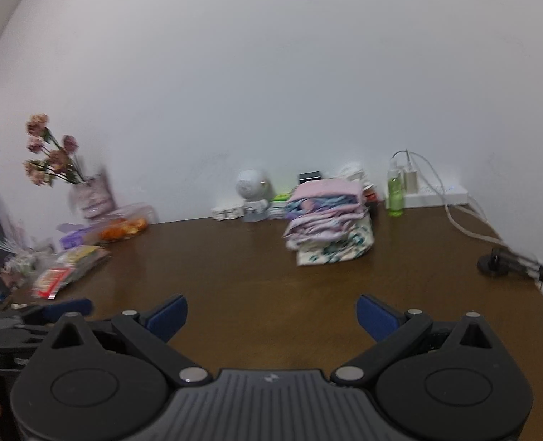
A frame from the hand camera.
I'm wondering how far the point at [133, 206] is from the point at [240, 324]. In mm, please. Answer in a sentence. -> As the crow flies, the point at [240, 324] to the point at [133, 206] is 777 mm.
Please estimate how far the point at [366, 136] lies from the point at [195, 439]. In mm, please. Answer in a sentence. -> Measured in 3D, the distance from the point at [366, 136] to the point at [195, 439] is 669 mm.
The point at [423, 118] vs the point at [195, 439]: how much deeper into the scene is the first in mm? Answer in a sentence. -> The additional distance from the camera to the point at [423, 118], beyond the point at [195, 439], is 501 mm.
